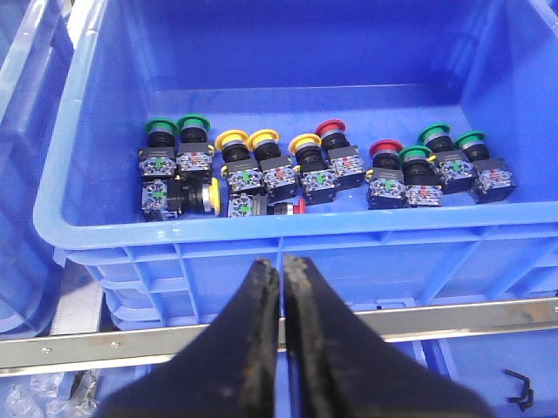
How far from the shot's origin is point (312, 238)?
272mm

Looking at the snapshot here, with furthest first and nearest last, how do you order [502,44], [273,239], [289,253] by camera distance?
[502,44]
[289,253]
[273,239]

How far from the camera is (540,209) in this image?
0.896 ft

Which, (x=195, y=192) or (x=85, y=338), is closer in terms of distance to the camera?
(x=85, y=338)

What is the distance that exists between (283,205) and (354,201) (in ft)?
0.291

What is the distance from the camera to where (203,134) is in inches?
18.63

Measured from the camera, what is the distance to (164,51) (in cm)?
50.3

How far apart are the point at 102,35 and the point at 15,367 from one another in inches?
10.86

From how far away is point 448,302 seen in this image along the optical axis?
390 millimetres

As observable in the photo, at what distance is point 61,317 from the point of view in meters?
0.359

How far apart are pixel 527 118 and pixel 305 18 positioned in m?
0.258

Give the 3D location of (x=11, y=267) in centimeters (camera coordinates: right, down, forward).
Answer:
(-19.8, 5.8, 31.9)

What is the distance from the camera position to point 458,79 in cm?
56.0

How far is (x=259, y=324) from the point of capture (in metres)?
0.078

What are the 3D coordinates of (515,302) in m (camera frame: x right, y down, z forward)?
(0.212, 0.102, 0.388)

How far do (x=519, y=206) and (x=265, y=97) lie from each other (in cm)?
35.3

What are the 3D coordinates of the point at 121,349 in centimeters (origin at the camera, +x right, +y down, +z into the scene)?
(-12.7, 12.9, 34.6)

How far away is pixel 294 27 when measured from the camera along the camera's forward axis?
1.623 feet

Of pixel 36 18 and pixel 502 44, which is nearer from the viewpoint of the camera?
pixel 36 18

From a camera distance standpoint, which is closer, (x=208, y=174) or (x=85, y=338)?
(x=85, y=338)

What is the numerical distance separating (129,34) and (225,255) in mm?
300

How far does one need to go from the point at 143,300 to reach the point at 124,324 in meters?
0.049

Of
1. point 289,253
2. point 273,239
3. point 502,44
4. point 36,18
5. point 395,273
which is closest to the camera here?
point 273,239
